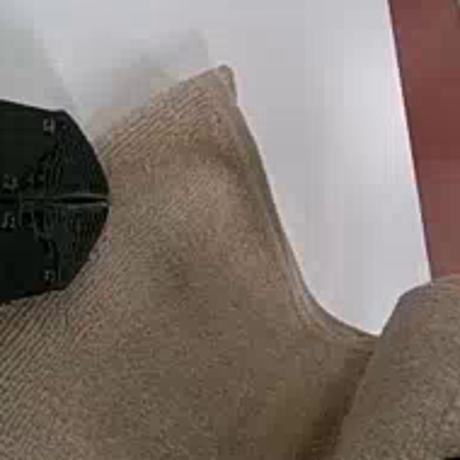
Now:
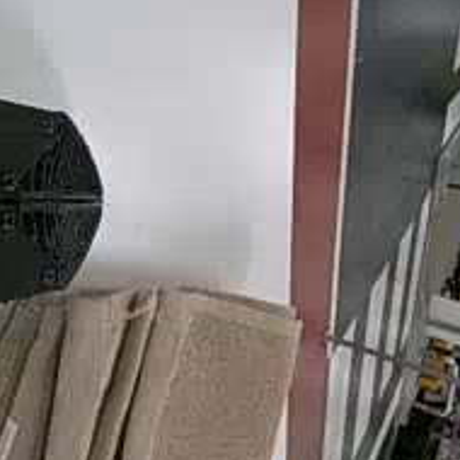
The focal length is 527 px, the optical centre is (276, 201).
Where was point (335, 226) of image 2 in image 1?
out of view
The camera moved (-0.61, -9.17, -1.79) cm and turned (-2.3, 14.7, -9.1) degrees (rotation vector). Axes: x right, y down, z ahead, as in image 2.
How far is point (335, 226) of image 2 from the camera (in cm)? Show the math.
Match in image 1: out of view, so can't triangulate
Depth by eye ≈ 339.9 cm
